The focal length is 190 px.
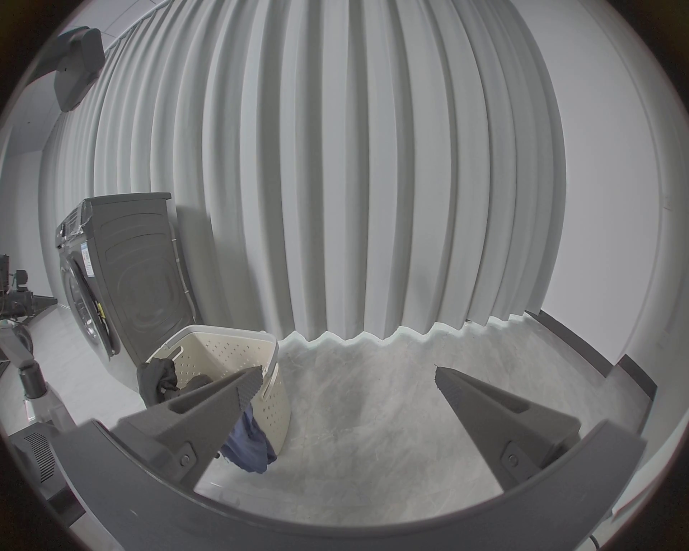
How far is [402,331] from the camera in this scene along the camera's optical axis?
104.1 centimetres

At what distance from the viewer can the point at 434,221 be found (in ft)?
2.575

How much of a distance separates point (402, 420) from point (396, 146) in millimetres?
1043

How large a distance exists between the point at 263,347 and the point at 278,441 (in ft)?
0.975

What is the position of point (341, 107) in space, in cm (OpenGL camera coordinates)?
(-1.5, 68.8, -60.5)

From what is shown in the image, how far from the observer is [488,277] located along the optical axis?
35.09 inches

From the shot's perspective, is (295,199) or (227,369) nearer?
(227,369)

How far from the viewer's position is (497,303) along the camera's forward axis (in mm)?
972

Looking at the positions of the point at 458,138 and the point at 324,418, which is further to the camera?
the point at 458,138

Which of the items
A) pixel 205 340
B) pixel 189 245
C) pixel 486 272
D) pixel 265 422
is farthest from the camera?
pixel 486 272

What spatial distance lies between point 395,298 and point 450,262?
0.350 meters

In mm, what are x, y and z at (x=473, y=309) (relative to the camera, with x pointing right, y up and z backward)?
(768, -205, -969)

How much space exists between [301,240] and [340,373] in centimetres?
60.6

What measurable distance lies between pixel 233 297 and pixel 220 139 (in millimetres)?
766

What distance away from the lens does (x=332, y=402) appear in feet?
2.071

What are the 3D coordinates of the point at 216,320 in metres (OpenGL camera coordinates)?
(-0.736, -0.264, -0.927)

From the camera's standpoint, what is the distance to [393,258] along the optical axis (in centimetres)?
81.0

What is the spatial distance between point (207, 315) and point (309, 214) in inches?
31.20

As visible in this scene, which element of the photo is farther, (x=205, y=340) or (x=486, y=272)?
(x=486, y=272)

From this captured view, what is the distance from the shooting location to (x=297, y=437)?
489mm

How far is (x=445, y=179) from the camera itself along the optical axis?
700 millimetres

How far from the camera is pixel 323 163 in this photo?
0.735 meters

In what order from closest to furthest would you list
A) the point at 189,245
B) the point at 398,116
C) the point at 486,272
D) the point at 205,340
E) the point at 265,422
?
the point at 265,422, the point at 205,340, the point at 398,116, the point at 189,245, the point at 486,272
